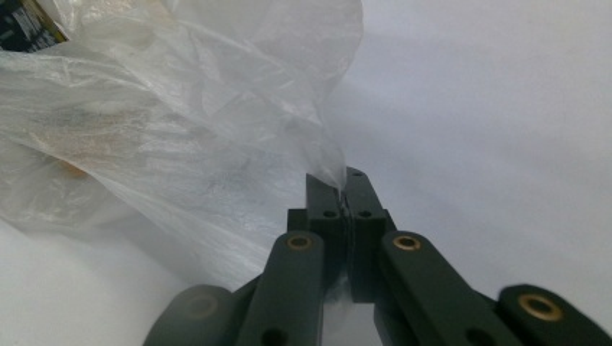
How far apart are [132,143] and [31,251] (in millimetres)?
73

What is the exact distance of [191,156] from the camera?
161 millimetres

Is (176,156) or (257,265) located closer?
(257,265)

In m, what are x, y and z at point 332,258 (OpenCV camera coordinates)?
(0.007, 0.022, 0.081)

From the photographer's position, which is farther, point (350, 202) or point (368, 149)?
point (368, 149)

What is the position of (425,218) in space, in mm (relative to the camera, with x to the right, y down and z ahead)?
(55, 21, 144)

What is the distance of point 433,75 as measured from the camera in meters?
0.19

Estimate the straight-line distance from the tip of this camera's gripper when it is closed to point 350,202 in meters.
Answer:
0.03

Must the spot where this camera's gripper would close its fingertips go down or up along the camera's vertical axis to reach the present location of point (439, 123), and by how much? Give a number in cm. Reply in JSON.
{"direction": "up", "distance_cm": 3.4}

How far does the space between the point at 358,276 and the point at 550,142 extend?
142 millimetres

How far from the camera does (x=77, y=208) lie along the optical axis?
0.17 m

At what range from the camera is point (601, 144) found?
0.504ft

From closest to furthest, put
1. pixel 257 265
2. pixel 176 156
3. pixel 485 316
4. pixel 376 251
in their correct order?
pixel 485 316
pixel 376 251
pixel 257 265
pixel 176 156

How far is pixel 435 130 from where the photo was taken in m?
0.17

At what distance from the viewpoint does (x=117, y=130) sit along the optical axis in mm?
166

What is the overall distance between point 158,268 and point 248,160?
0.06 m

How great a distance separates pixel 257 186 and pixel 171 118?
6.2 centimetres

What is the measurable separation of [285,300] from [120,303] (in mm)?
119

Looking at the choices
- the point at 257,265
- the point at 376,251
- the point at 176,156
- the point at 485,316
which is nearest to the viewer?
the point at 485,316

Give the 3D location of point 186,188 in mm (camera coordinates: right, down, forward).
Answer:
(-59, 8, 156)

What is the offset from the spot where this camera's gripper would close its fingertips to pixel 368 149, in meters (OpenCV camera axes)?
(0.025, -0.019, 0.057)

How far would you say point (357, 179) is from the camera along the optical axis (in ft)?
0.34

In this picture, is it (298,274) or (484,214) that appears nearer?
(298,274)

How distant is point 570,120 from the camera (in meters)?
0.16

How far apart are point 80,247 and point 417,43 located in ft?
0.76

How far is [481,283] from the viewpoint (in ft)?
0.41

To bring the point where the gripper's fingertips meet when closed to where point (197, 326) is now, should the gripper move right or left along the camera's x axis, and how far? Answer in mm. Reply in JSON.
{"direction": "left", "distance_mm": 27}
